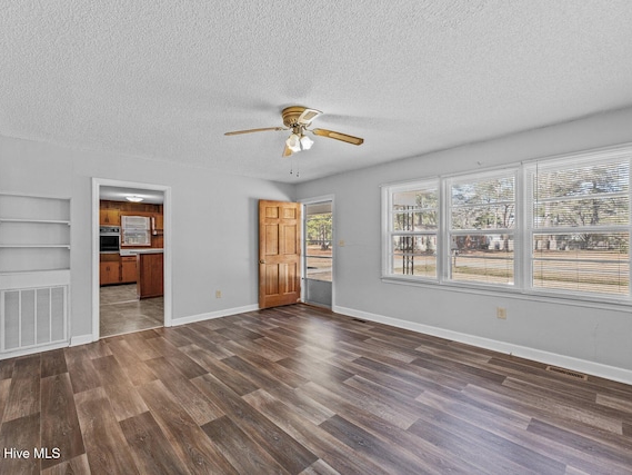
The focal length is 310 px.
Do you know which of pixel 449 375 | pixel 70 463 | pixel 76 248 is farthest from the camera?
pixel 76 248

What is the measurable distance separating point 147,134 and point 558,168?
4307 mm

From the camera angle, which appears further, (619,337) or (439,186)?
(439,186)

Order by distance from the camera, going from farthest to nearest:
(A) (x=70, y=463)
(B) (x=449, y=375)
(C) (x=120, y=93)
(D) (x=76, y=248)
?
(D) (x=76, y=248) → (B) (x=449, y=375) → (C) (x=120, y=93) → (A) (x=70, y=463)

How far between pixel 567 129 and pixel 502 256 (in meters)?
1.41

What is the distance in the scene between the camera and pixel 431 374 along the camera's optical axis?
293cm

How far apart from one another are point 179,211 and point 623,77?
194 inches

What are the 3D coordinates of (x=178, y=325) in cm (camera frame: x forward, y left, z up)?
(454, 202, -129)

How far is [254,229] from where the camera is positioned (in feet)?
18.2

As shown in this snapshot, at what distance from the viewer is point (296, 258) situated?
234 inches

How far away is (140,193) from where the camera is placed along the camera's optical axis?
23.4 feet

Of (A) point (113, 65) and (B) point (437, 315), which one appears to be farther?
(B) point (437, 315)

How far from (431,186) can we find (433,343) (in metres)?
2.04

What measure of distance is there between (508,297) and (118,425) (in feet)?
12.4

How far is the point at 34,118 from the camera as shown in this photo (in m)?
2.90

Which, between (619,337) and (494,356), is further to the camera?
(494,356)

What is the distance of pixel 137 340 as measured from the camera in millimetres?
3877

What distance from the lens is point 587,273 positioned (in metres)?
3.00

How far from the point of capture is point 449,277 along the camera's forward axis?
158 inches

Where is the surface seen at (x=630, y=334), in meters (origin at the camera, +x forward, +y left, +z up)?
(2.74, -2.77, -0.85)

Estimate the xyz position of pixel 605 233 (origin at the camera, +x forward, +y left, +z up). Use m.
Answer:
(2.90, -2.71, 0.04)

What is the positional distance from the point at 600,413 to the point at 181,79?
3.89 m

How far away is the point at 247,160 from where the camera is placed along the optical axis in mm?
4416
